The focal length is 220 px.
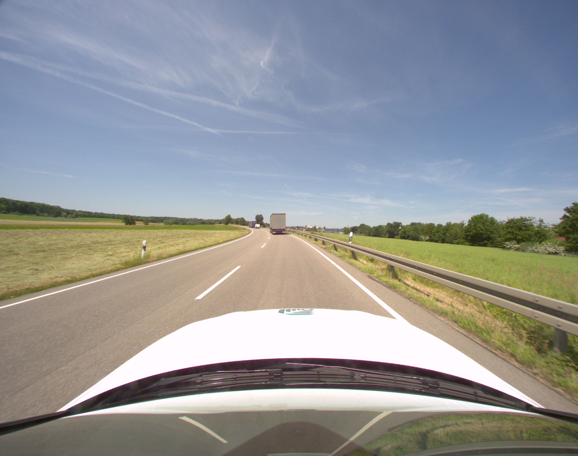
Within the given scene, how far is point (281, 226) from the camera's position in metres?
39.9

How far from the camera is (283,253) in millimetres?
12840

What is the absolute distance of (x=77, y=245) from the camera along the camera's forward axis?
21.9m

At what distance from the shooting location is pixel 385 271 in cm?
653

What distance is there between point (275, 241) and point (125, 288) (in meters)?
17.9

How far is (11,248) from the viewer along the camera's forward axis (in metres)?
19.4

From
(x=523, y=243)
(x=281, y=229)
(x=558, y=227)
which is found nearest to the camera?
(x=281, y=229)

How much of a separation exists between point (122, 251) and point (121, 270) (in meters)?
13.9

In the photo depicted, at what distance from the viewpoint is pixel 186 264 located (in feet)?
31.5

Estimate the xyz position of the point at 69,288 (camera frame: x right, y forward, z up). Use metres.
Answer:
(-5.98, 5.78, -1.64)

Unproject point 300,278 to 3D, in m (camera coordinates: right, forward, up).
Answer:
(0.24, 6.45, -1.53)

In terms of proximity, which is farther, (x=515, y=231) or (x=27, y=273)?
(x=515, y=231)

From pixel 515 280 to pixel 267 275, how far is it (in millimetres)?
6028

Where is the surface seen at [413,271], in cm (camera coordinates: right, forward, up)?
(284, 510, -105)

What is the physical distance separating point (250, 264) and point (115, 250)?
60.2ft

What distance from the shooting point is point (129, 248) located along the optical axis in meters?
20.9

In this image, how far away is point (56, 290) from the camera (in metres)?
5.69

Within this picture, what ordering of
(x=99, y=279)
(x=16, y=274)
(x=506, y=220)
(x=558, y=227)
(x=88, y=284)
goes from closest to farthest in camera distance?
(x=88, y=284) < (x=99, y=279) < (x=16, y=274) < (x=558, y=227) < (x=506, y=220)

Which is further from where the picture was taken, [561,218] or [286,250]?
[561,218]

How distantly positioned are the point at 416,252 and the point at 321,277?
50.9 ft

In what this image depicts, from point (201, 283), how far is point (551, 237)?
395 feet

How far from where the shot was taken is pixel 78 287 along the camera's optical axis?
5.86 m

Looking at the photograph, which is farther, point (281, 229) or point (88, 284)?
point (281, 229)
